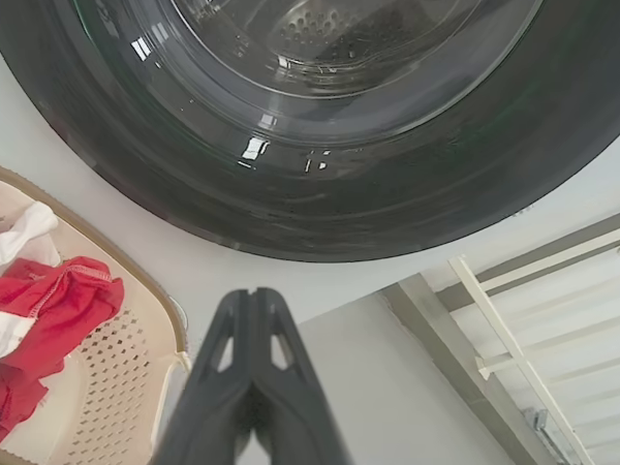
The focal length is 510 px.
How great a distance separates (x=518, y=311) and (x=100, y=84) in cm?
162.8

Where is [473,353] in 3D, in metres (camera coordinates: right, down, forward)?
(0.563, 0.419, 1.822)

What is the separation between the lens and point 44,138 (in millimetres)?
421

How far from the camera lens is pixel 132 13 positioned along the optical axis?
1.198ft

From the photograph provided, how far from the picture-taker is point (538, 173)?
1.235 feet

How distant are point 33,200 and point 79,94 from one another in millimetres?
131

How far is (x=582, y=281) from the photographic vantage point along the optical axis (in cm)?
161.7

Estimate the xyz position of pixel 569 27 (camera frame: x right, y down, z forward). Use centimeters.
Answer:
(16.6, -13.2, 33.5)

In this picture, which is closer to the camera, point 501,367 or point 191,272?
point 191,272

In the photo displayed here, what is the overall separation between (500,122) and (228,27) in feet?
0.719

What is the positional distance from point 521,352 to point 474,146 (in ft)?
5.136

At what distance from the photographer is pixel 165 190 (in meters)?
0.407

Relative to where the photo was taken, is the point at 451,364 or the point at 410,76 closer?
the point at 410,76

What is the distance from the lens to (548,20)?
0.339m

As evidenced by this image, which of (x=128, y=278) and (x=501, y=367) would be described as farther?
(x=501, y=367)

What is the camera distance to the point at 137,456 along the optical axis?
42.3cm

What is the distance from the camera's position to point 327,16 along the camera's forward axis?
0.391 metres

